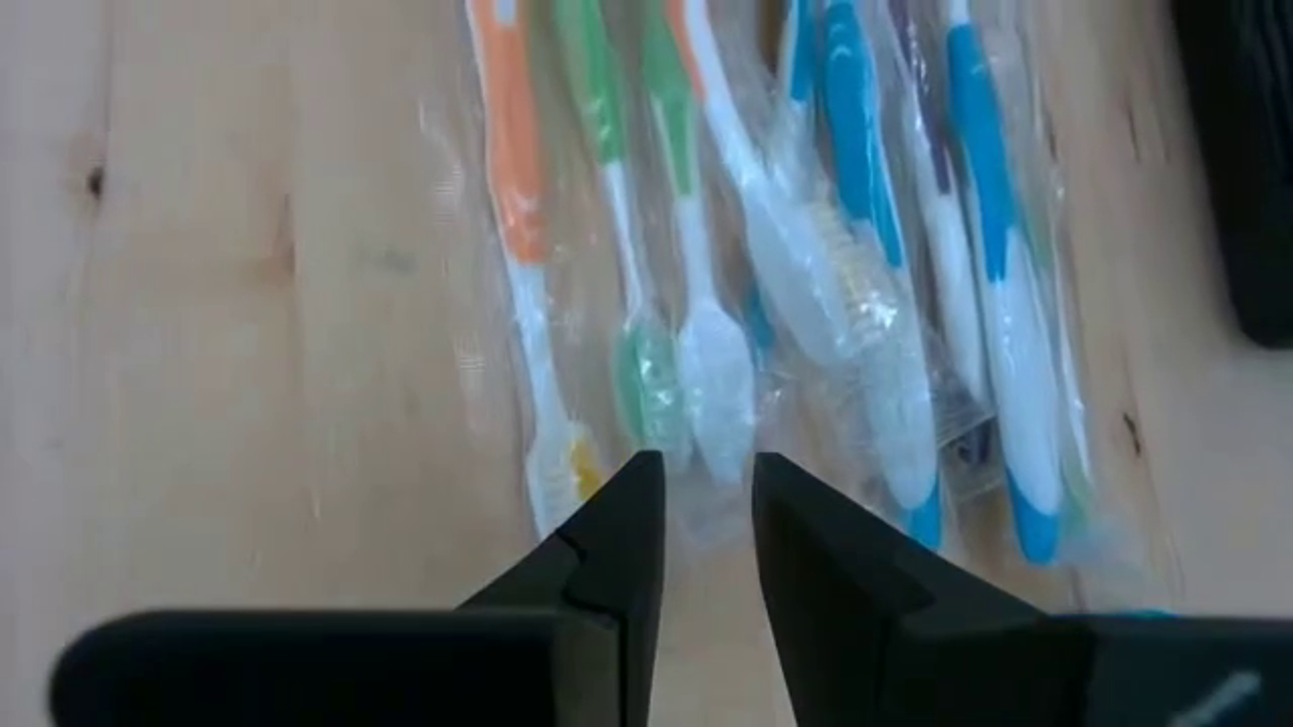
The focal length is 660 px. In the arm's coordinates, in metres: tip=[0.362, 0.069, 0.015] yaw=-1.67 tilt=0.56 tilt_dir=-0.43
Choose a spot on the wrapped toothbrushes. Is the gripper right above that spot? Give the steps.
Wrapped toothbrushes: at (710, 485)
Where the gripper would land: (673, 476)
Offset right in the image: about 0.008 m
Offset up in the image: about -0.002 m
Image right, in the arm's axes = (cos(yaw), sin(yaw)) = (cos(-1.67), sin(-1.67)) = (-0.099, -0.995)
Image up, in the arm's axes = (-sin(yaw), cos(yaw)) = (0.995, -0.099)
Move = offset right * image right + offset up * image up = 0.008 * (-0.099, -0.995) + (-0.002) * (0.995, -0.099) = (-0.003, -0.008) m
Goal = tip + move = (0.362, 0.069) + (-0.003, -0.008) = (0.359, 0.061) m
Length of the move = sqrt((-0.003)^2 + (-0.008)^2) = 0.009 m
Lined up (within 0.02 m)? 0.009 < 0.02, so yes
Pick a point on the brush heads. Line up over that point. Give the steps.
Brush heads: at (698, 384)
Where the gripper would land: (673, 476)
Offset right in the image: about 0.005 m
Offset up in the image: about 0.019 m
Image right, in the arm's axes = (cos(yaw), sin(yaw)) = (cos(-1.67), sin(-1.67)) = (-0.099, -0.995)
Image up, in the arm's axes = (-sin(yaw), cos(yaw)) = (0.995, -0.099)
Move = offset right * image right + offset up * image up = 0.005 * (-0.099, -0.995) + 0.019 * (0.995, -0.099) = (0.018, -0.007) m
Goal = tip + move = (0.362, 0.069) + (0.018, -0.007) = (0.380, 0.062) m
Length of the move = sqrt(0.018^2 + (-0.007)^2) = 0.019 m
Lined up before moving (within 0.02 m)? 0.019 < 0.02, so yes
